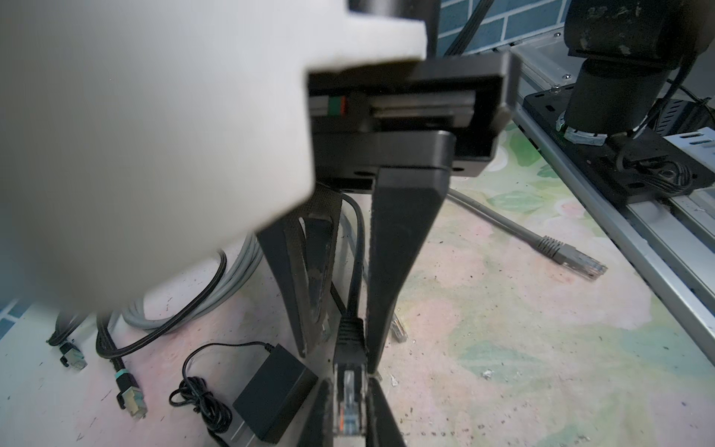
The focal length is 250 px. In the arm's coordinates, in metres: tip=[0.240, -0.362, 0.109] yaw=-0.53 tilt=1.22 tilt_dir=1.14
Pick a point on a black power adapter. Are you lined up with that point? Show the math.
Black power adapter: pixel (272, 398)
Spot straight below the gripper: (345, 389)
Offset right in the picture ≈ -0.073 m
Offset up in the picture ≈ 0.018 m (as if seen from straight overhead; perspective puts the point's pixel below the landing spot)
Picture right, in the arm's axes = (cos(yaw), sin(yaw)) = (cos(-0.53), sin(-0.53)) = (0.863, -0.506)
Picture up, in the arm's axes = (-sin(yaw), cos(yaw)) = (0.506, 0.863)
Move = offset right × picture right + offset up × picture up = -0.073 × (0.863, -0.506) + 0.018 × (0.506, 0.863) = (-0.054, 0.052) m
New position = tip + move = (0.240, -0.362) + (-0.054, 0.052) = (0.186, -0.310) m
Distance to move = √((-0.054)² + 0.052²) = 0.075 m
Lined up (within 0.02 m)? 0.075 ≥ 0.02, so no
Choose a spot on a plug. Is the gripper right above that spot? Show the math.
Plug: pixel (130, 398)
Spot straight below the gripper: (345, 389)
Offset right in the picture ≈ -0.217 m
Offset up in the picture ≈ 0.030 m (as if seen from straight overhead; perspective puts the point's pixel below the landing spot)
Picture right, in the arm's axes = (cos(yaw), sin(yaw)) = (cos(-0.53), sin(-0.53)) = (0.863, -0.506)
Picture up, in the arm's axes = (-sin(yaw), cos(yaw)) = (0.506, 0.863)
Move = offset right × picture right + offset up × picture up = -0.217 × (0.863, -0.506) + 0.030 × (0.506, 0.863) = (-0.172, 0.136) m
New position = tip + move = (0.240, -0.362) + (-0.172, 0.136) = (0.068, -0.226) m
Distance to move = √((-0.172)² + 0.136²) = 0.219 m
Lined up (within 0.02 m)? 0.219 ≥ 0.02, so no
